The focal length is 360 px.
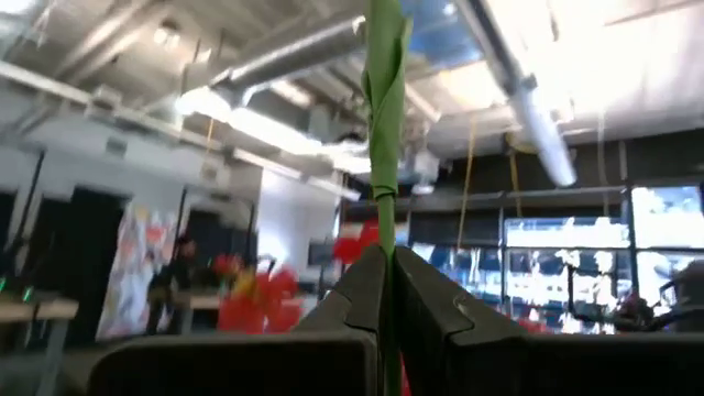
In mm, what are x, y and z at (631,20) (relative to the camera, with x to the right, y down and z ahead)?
(1708, -1120, 2177)

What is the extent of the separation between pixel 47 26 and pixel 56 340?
74.84 inches

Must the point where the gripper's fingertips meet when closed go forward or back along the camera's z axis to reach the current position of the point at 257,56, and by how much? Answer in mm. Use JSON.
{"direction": "forward", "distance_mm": 2095}

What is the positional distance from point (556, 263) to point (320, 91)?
290.1 centimetres

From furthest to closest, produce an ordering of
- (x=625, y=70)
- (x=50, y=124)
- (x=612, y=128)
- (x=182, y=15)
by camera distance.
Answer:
(x=612, y=128)
(x=50, y=124)
(x=625, y=70)
(x=182, y=15)

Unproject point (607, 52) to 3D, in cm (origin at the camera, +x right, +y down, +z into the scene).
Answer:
(175.6, -104.0, 245.1)

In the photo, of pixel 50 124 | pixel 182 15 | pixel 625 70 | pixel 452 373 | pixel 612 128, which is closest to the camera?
pixel 452 373

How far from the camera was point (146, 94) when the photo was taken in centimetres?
309.7

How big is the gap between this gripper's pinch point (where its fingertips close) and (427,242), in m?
4.42

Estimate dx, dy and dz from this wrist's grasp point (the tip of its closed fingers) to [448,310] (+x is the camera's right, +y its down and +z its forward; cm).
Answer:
(0.7, 0.1, -4.3)

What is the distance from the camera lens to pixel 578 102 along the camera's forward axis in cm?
303.8

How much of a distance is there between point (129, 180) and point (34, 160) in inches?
26.87

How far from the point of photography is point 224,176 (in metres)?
3.79

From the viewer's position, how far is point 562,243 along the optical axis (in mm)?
3657

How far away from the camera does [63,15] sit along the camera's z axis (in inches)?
83.39

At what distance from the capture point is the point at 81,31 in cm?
222.4

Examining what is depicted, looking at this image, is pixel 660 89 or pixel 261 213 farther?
pixel 261 213

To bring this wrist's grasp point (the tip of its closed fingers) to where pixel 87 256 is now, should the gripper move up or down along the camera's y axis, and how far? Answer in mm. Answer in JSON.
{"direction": "down", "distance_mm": 447}

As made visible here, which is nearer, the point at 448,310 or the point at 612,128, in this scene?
the point at 448,310

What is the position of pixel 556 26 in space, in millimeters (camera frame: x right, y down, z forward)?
(1277, -1112, 2243)

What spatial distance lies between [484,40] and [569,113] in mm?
2068

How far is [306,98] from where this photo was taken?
3.29m

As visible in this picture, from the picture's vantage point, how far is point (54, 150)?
3010 millimetres

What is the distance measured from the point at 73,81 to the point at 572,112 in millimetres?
4132

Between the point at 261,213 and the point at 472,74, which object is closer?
the point at 472,74

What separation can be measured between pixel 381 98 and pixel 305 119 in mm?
3358

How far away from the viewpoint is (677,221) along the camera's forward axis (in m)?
3.23
